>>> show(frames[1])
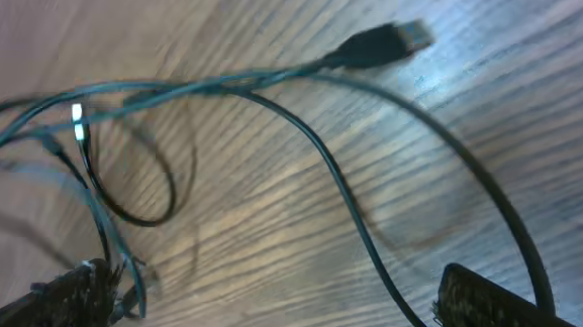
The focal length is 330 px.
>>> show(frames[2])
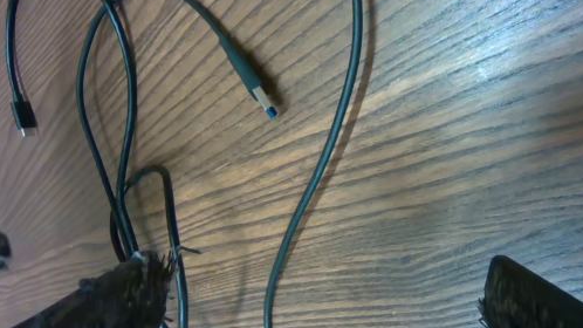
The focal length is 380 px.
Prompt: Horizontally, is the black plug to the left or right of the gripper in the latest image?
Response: Left

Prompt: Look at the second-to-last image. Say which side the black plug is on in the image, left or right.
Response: Right

